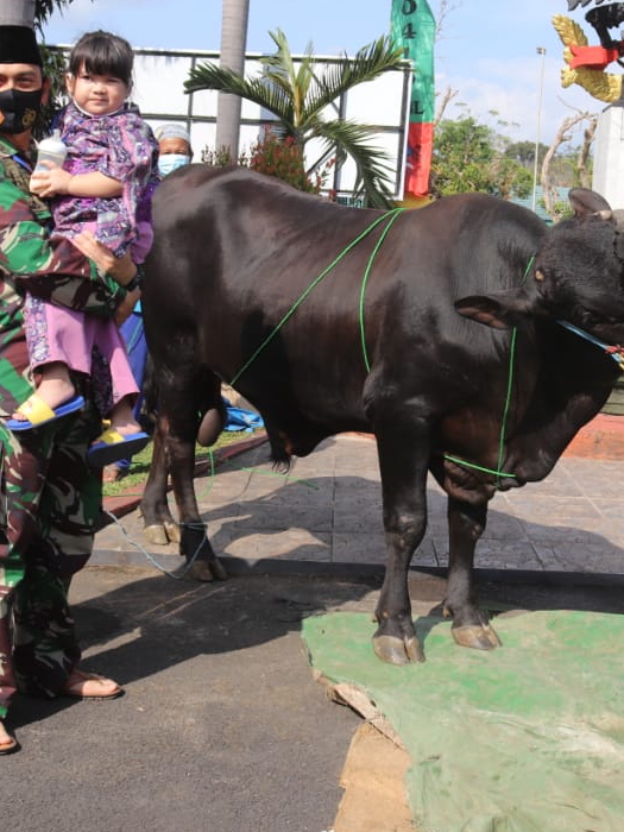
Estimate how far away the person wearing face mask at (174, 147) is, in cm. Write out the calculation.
Edges: (169, 123), (169, 174)
Actual size ≈ 31.7 cm
Apparent size = 174 − 123 = 51 px
Focal length ≈ 1190 px
Depth = focal length × actual size / apparent size = 1190 × 31.7 / 51 = 739.7 cm
